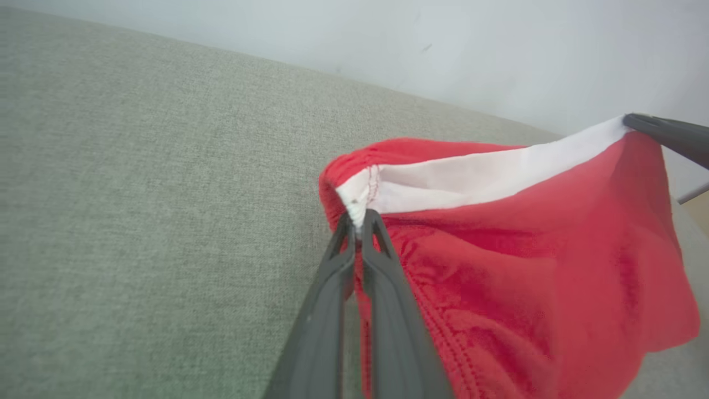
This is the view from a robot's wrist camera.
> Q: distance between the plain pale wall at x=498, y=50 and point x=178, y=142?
471 mm
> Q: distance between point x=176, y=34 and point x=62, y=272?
370 mm
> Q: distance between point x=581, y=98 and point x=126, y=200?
698 mm
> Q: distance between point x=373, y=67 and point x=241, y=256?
384 mm
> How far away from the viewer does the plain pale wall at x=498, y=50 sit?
418 mm
